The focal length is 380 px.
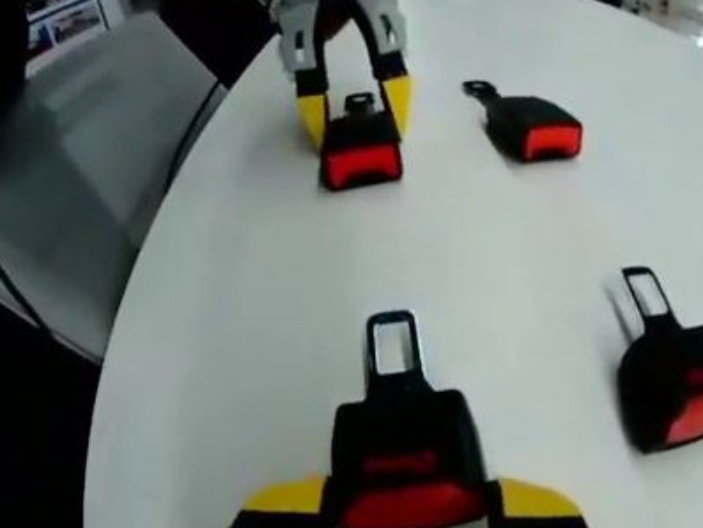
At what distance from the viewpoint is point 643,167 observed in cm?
21.1

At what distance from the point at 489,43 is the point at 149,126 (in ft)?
1.50

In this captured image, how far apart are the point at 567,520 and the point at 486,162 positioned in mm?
220

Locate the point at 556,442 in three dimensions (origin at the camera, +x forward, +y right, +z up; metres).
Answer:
(0.113, 0.076, -0.066)

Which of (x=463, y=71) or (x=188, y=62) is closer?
(x=463, y=71)

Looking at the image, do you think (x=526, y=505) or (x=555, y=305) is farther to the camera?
(x=555, y=305)

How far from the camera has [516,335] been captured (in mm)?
148

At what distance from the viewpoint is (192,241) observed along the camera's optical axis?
0.797 ft

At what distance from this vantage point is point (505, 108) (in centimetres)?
23.4

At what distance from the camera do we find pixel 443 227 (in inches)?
7.85

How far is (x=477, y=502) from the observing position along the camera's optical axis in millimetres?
89

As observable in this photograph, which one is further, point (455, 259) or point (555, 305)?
point (455, 259)

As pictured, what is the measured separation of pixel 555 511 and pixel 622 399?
0.08 meters

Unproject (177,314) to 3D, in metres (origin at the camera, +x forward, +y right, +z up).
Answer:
(0.200, -0.101, -0.026)

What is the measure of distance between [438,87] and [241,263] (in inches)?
10.20

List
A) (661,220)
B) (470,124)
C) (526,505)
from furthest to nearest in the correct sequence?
(470,124)
(661,220)
(526,505)

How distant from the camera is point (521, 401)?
12.8 centimetres

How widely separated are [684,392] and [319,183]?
0.774ft

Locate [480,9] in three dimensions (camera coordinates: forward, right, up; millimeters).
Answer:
(669, 261, 589)

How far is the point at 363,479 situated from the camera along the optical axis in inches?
3.86

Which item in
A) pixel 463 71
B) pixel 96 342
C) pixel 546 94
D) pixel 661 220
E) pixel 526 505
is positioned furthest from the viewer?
pixel 463 71

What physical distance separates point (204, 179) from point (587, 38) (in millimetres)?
643

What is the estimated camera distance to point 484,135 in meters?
0.26
